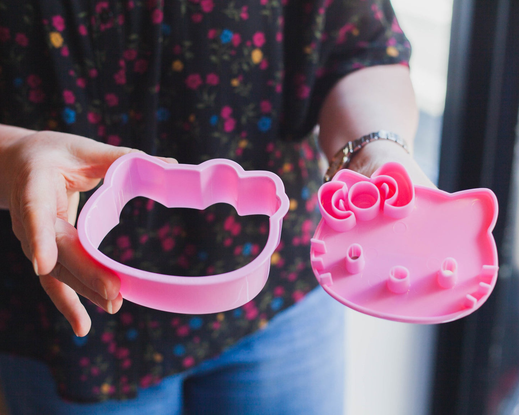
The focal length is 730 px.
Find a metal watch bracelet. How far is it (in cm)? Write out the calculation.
Pixel: (355, 147)
Edges: (324, 175), (394, 133)
Size in the image = √((394 − 324)² + (175 − 133)²) = 82 px
Physical size ≈ 5.3 cm
Distance = focal length × physical size ÷ size in the image = 730 × 5.3 ÷ 82 = 47.2 cm
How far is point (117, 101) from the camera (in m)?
0.521
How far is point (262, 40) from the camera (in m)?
0.546
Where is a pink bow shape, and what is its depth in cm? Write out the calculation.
Pixel: (366, 196)
Edges: (319, 207), (413, 186)
Size in the image = √((413 − 319)² + (207 − 186)²) = 96 px
Physical size ≈ 5.6 cm
Distance = focal length × physical size ÷ size in the image = 730 × 5.6 ÷ 96 = 42.6 cm
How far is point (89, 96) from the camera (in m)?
0.516
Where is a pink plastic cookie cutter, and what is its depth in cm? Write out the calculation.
Pixel: (192, 196)
Edges: (80, 214), (278, 240)
Size in the image = √((278 − 80)² + (240 − 214)²) = 200 px
Physical size ≈ 11.6 cm
Distance = focal length × physical size ÷ size in the image = 730 × 11.6 ÷ 200 = 42.3 cm
